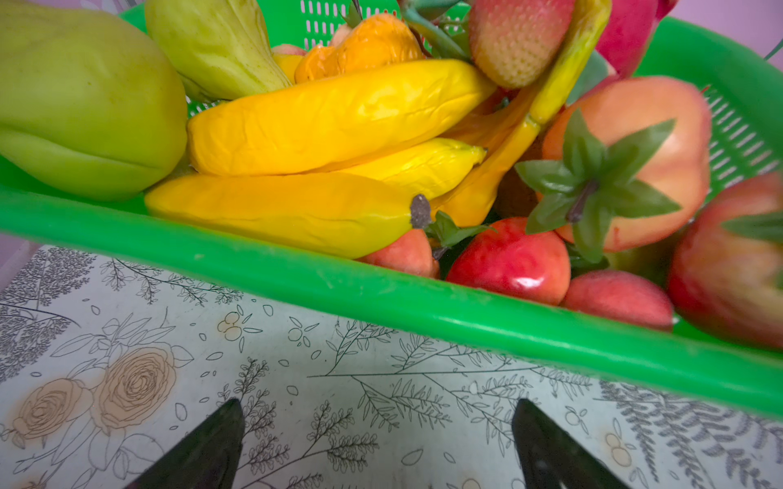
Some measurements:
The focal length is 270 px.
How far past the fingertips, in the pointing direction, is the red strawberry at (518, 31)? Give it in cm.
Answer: 6.0 centimetres from the fingertips.
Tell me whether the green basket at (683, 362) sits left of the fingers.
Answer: No
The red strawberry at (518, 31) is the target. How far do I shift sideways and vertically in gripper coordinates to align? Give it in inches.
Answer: The gripper should go 2.0 inches right and 4.4 inches up.
